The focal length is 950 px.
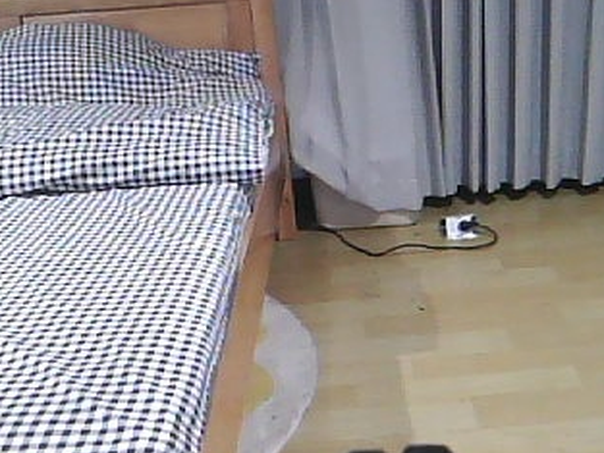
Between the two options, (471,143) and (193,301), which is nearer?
(193,301)

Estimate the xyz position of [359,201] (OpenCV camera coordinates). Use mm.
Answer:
(182, -78, 2984)

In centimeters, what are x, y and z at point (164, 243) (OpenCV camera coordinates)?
(-22.6, 3.0, 163.0)

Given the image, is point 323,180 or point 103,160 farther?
point 323,180

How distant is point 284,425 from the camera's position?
1.951m

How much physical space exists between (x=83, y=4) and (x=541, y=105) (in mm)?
1433

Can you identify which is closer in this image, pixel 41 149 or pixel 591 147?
pixel 41 149

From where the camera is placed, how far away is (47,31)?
8.938 feet

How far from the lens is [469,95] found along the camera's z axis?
308.8cm

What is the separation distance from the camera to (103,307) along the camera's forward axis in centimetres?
139.2

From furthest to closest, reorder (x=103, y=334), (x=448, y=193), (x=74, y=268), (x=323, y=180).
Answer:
(x=448, y=193) → (x=323, y=180) → (x=74, y=268) → (x=103, y=334)

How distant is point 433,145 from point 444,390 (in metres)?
1.251

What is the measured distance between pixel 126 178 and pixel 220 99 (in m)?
0.451

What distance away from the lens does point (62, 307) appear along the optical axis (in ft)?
4.614

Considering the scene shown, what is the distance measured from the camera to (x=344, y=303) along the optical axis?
2.525 meters

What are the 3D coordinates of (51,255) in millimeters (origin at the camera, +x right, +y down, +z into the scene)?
(-408, 49, 1625)

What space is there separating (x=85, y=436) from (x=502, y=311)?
1520mm

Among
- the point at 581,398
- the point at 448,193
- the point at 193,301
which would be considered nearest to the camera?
the point at 193,301

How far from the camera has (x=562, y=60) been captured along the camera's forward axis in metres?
3.044

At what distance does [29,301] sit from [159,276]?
0.613ft

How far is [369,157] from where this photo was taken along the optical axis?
295.8 cm

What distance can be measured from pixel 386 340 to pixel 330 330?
155 millimetres

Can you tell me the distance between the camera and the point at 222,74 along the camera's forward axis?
2782 mm
